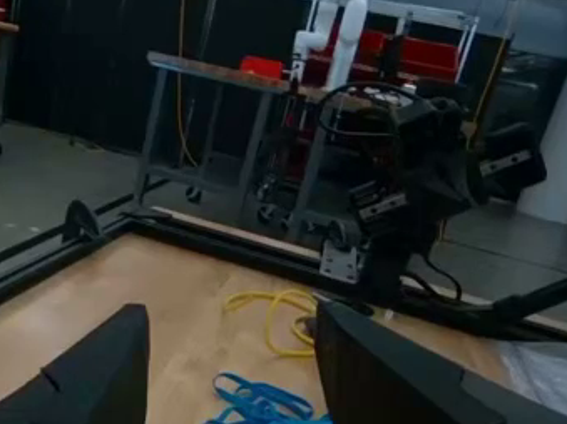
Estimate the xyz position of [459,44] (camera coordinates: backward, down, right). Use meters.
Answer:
(-4.262, -1.223, 1.249)

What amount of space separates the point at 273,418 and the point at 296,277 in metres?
0.36

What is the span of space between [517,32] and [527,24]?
0.10 meters

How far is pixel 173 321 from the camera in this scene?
54.4 centimetres

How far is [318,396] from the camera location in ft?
1.59

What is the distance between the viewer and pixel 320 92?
8.710 feet

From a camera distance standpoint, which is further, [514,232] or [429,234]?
[514,232]

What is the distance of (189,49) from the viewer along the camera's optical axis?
13.946 ft

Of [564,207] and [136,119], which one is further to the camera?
[564,207]

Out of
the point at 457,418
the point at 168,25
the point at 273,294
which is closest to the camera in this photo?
the point at 457,418

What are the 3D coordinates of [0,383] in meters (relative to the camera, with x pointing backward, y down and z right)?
(-0.369, 0.128, -0.209)

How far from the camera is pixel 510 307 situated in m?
0.78

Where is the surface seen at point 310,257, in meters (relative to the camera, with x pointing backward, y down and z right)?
(-0.824, 0.069, 0.036)

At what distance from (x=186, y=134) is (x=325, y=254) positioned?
2903 millimetres

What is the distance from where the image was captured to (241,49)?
418.7cm

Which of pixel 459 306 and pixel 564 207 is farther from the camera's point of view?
pixel 564 207

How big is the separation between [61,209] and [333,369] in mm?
3169

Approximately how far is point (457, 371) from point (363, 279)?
0.68 meters

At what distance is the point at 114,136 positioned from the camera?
4559 mm

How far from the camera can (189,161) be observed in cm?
355.9

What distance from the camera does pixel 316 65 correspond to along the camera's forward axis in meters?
2.73

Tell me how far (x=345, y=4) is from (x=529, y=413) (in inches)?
106.49

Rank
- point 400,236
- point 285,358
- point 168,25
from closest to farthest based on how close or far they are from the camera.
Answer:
point 285,358 → point 400,236 → point 168,25
